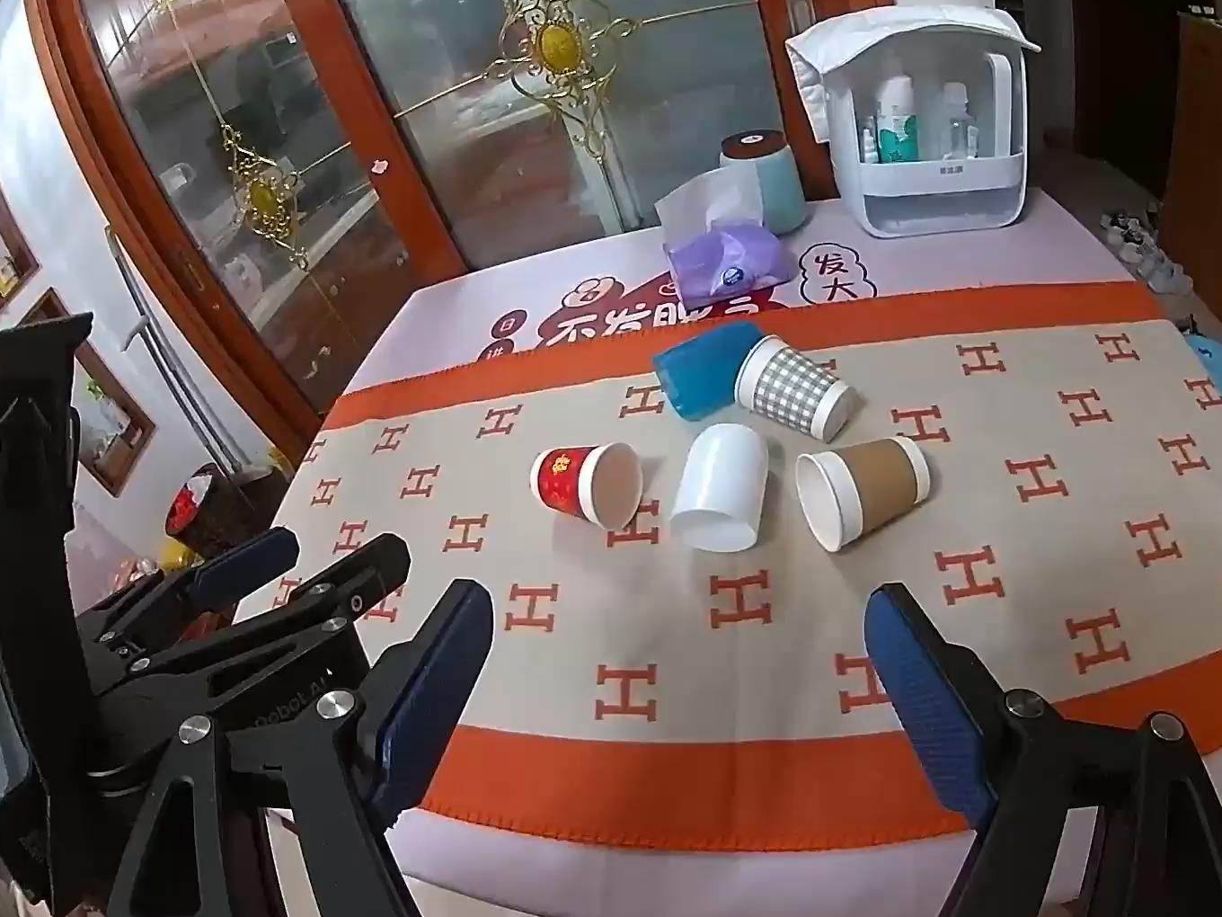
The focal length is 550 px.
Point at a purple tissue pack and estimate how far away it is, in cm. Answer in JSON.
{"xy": [731, 260], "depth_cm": 63.5}
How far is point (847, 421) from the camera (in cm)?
49.4
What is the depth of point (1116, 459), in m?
0.383
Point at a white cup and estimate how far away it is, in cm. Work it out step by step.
Position in the image: (716, 515)
Opposite edges: (709, 551), (732, 423)
Apparent size = √((732 − 709)² + (551 − 423)²) = 130 px
Real size ≈ 10.5 cm
Depth = focal length × real size / apparent size = 550 × 10.5 / 130 = 44.4 cm
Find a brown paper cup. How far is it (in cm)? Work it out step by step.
Position in the image: (861, 486)
Opposite edges: (855, 445), (875, 528)
Apparent size = √((875 − 855)² + (528 − 445)²) = 85 px
Real size ≈ 6.2 cm
Depth = focal length × real size / apparent size = 550 × 6.2 / 85 = 40.1 cm
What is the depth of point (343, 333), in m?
1.183
